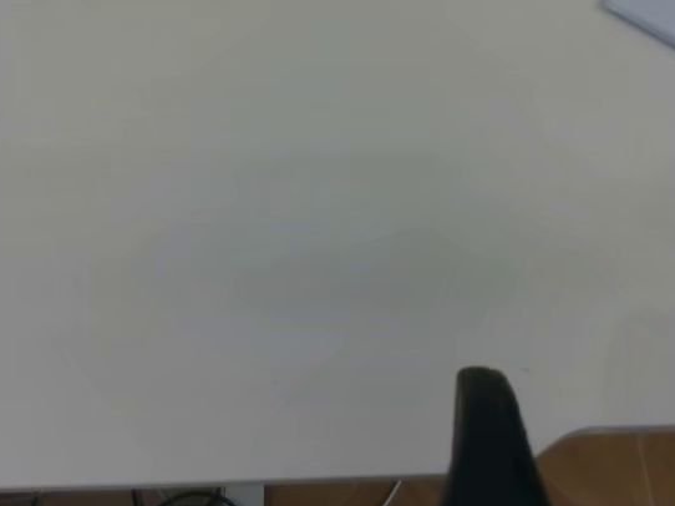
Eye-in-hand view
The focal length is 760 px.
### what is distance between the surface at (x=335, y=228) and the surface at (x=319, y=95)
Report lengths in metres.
0.110 m.

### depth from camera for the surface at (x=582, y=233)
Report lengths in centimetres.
50.0 cm.

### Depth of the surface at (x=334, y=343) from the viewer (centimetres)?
47.0 cm.

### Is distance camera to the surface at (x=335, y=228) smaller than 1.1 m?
Yes.

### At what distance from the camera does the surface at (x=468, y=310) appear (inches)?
18.8 in.

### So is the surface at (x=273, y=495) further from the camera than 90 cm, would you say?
Yes.

